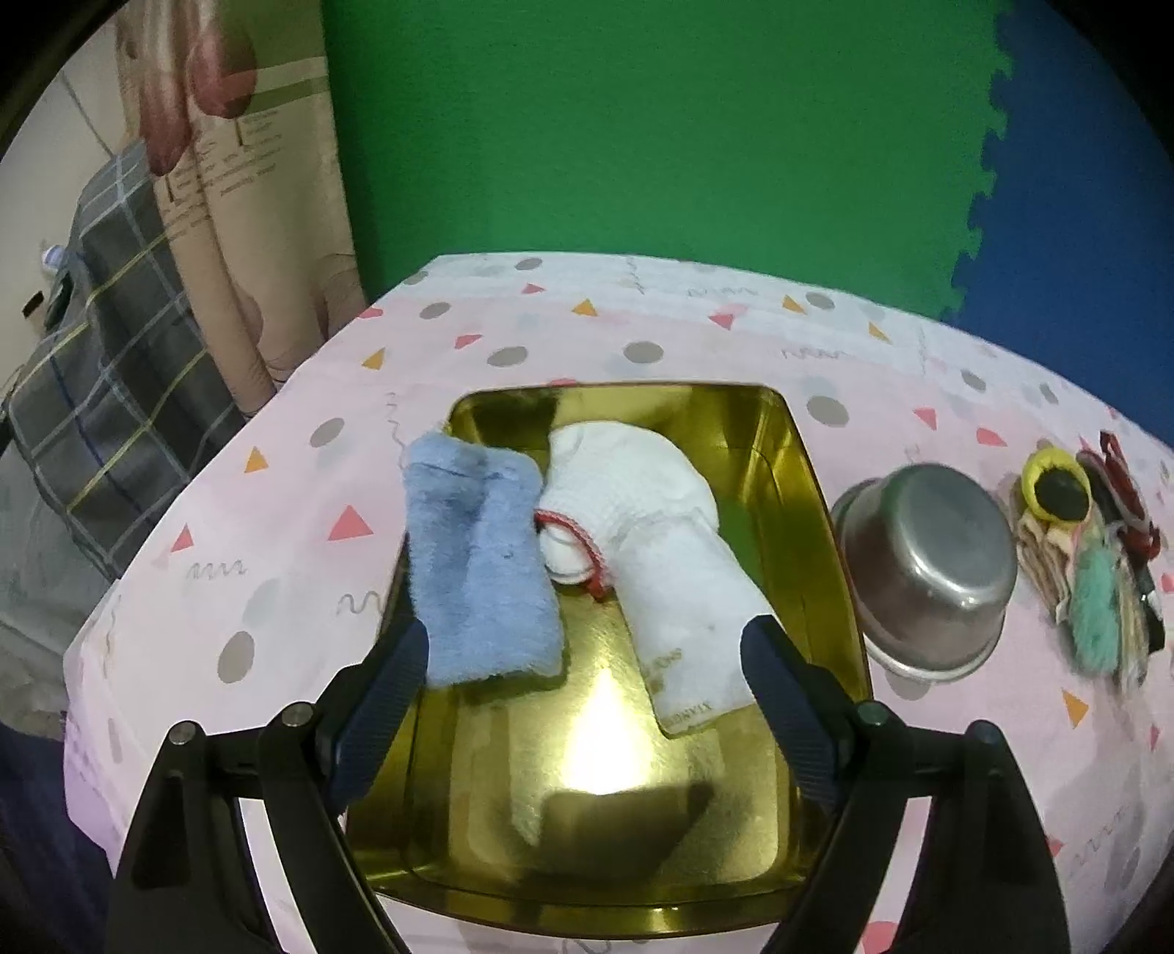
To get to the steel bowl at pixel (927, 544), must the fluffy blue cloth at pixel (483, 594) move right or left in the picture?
right
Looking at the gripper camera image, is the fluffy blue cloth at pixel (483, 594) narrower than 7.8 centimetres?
yep
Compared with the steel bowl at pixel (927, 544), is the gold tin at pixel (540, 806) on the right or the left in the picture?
left
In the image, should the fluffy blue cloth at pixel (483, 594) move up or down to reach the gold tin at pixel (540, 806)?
down
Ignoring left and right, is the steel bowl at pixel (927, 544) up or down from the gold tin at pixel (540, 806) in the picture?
up
